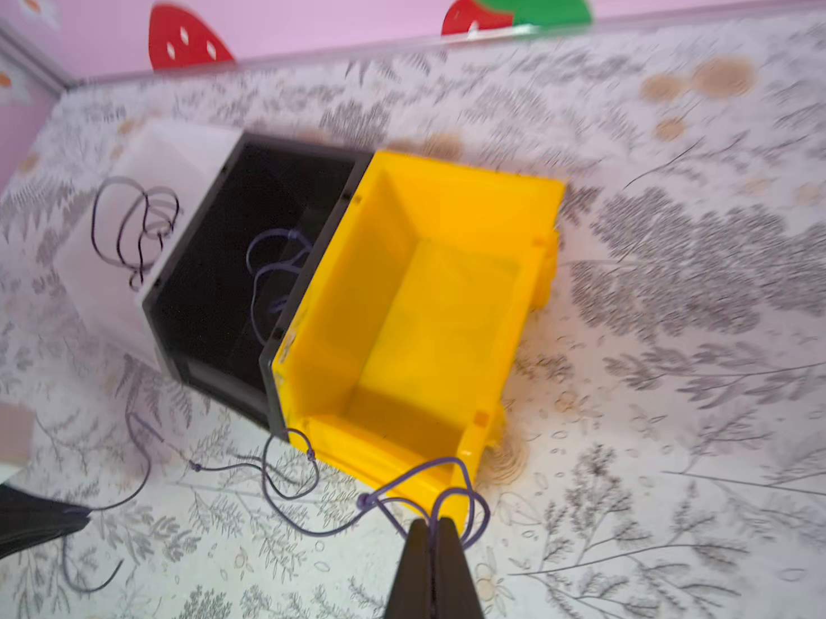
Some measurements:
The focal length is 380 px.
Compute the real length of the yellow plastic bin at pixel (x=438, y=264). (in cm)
~18.1 centimetres.

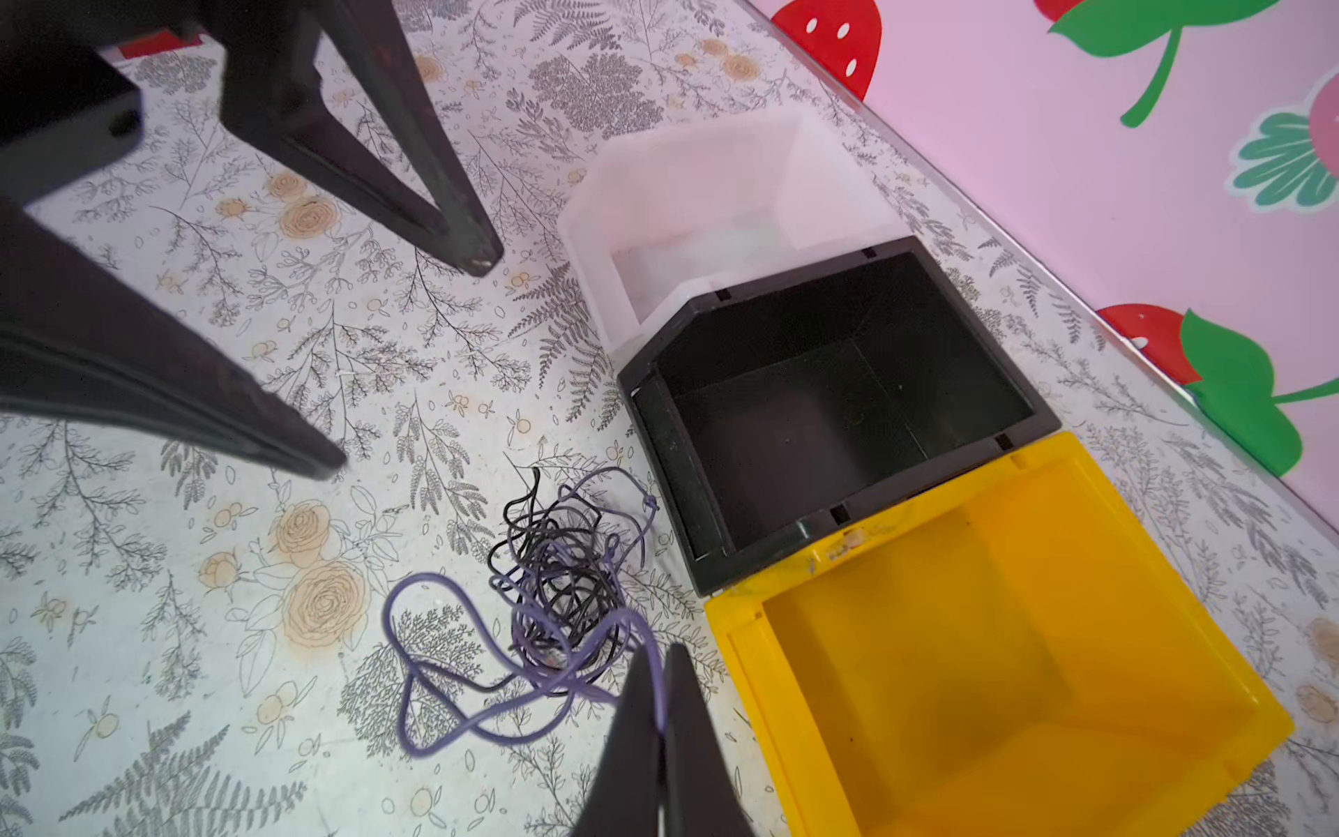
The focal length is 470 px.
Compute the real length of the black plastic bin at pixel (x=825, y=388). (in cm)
~18.1 centimetres.

